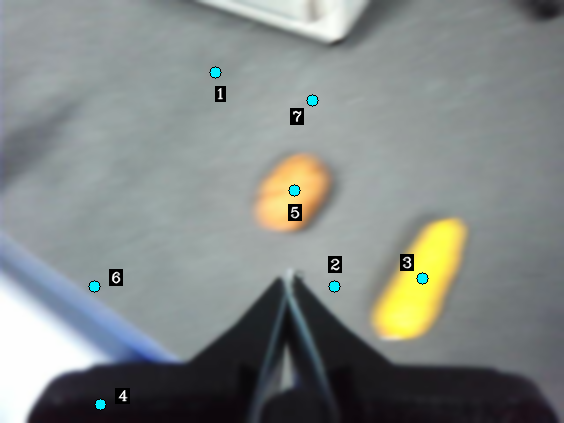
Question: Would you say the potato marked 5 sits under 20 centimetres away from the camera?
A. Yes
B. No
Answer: B

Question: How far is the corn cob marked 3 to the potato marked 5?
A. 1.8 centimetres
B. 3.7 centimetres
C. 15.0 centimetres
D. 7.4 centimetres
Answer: C

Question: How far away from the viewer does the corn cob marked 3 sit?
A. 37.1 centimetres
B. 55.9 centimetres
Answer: A

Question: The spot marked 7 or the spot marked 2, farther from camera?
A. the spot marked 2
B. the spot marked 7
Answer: B

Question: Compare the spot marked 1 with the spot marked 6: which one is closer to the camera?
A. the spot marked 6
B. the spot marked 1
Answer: A

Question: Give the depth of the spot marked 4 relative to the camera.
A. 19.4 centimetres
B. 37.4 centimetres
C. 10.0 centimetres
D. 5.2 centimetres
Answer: D

